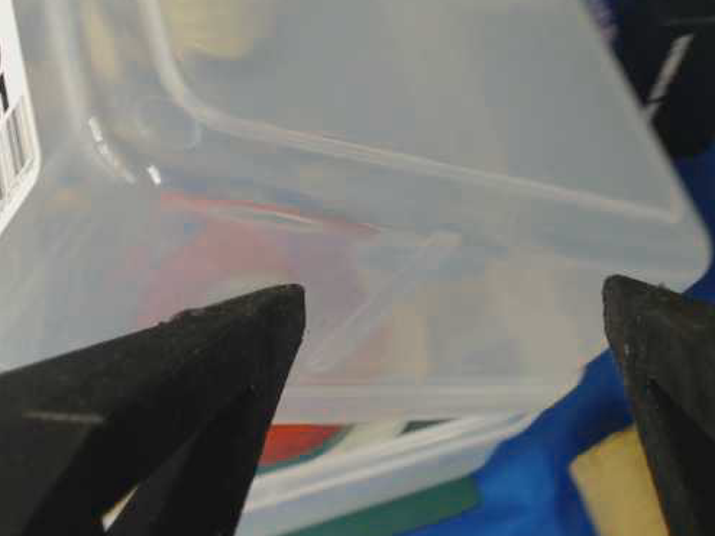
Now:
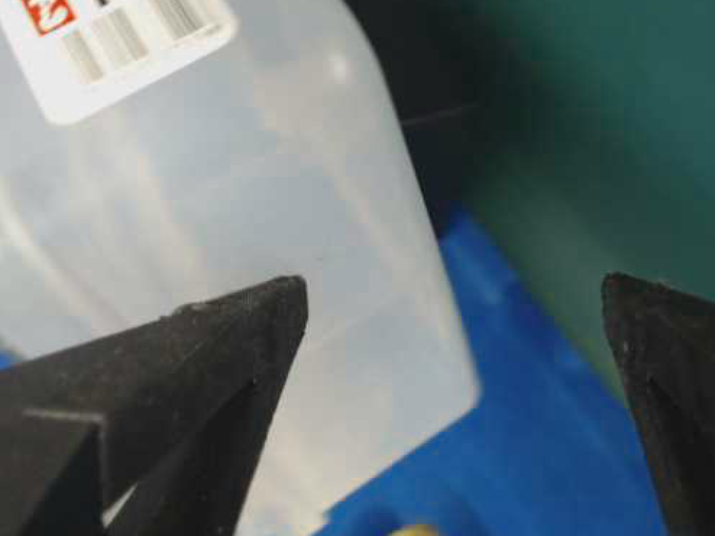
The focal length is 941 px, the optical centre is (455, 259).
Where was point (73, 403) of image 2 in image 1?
on the gripper
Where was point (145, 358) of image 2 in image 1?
on the gripper
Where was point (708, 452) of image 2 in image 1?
on the gripper
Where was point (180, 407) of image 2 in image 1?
on the gripper
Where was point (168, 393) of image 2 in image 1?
on the gripper
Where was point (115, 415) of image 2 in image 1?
on the gripper
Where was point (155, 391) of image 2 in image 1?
on the gripper
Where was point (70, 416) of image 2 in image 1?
on the gripper
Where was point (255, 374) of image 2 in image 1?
on the gripper
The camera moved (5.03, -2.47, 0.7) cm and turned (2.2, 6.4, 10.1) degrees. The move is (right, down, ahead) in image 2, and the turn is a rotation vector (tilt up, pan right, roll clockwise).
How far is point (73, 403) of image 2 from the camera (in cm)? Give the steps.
Match in image 1: it moves with the camera, so can't triangulate
Estimated depth ≈ 9.1 cm
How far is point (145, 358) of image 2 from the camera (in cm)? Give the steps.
Match in image 1: it moves with the camera, so can't triangulate
Estimated depth ≈ 10.6 cm
